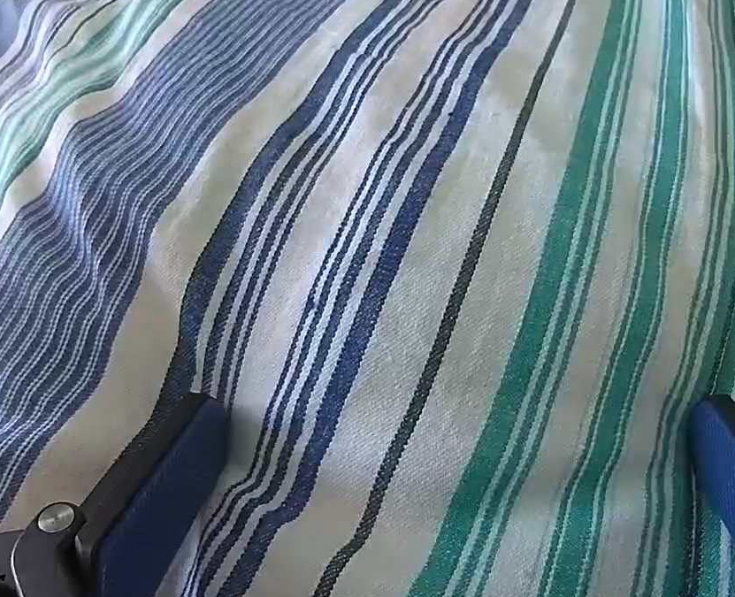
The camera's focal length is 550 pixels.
Checking pixel (630,194) against pixel (655,381), the farther from the camera turns out to be pixel (630,194).
Checking pixel (168,163) against pixel (395,460), the farther from the camera turns out to be pixel (168,163).
Checking pixel (299,394) against pixel (139,168), the farther from the camera turns out to be pixel (139,168).
The depth of pixel (722,139) is 111 mm.
Straight-line distance, pixel (299,394) to pixel (655,381): 62 mm.
